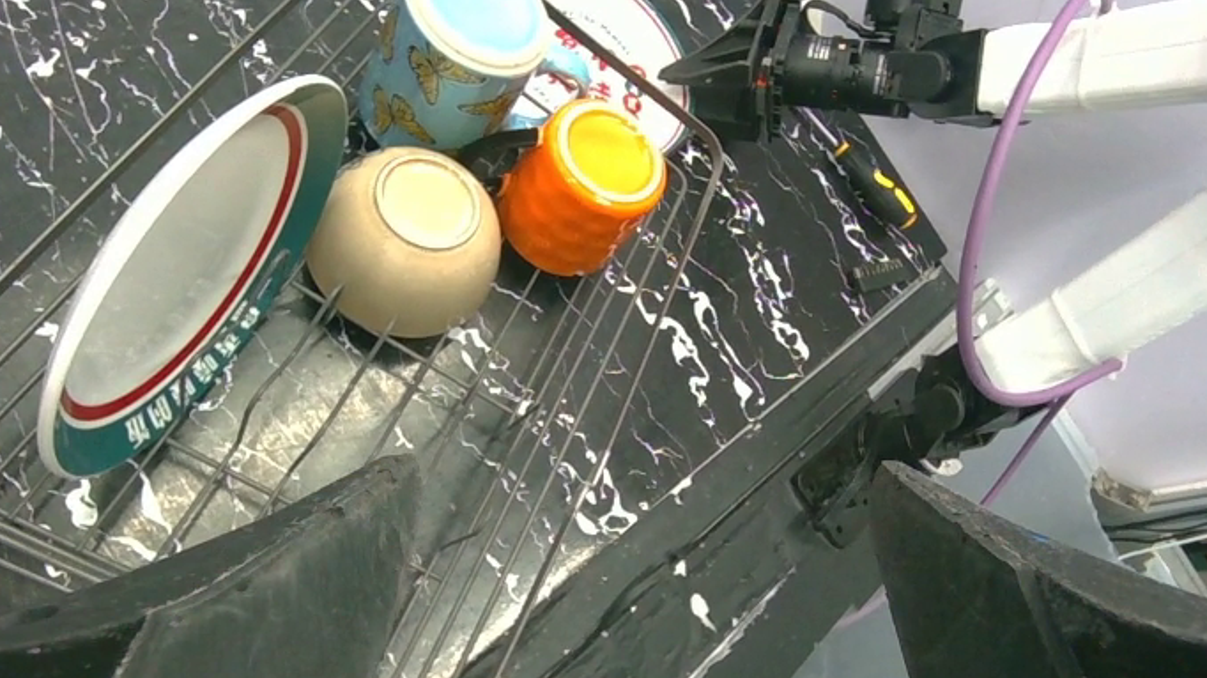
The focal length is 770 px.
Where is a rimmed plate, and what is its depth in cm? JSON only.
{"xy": [183, 269], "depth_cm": 34.8}
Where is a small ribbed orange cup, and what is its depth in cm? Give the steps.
Location: (581, 181)
Opposite edges: (520, 256), (636, 124)
Size in the image = sqrt((636 - 520)^2 + (256 - 124)^2) = 176 px
Real size: about 11.2 cm
Distance from the camera = focal length * real size / size in the image = 770 * 11.2 / 176 = 49.0 cm
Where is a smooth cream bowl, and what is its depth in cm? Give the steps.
Location: (404, 243)
Opposite edges: (371, 331), (447, 155)
Size in the image = sqrt((447 - 371)^2 + (331 - 155)^2) = 192 px
Real size: about 10.9 cm
Distance from the camera = focal length * real size / size in the image = 770 * 10.9 / 192 = 43.7 cm
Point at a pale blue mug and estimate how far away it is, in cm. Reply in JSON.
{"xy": [459, 39], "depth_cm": 40.0}
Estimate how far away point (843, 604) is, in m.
0.594
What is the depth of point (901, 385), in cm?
69.2
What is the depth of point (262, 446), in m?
0.421
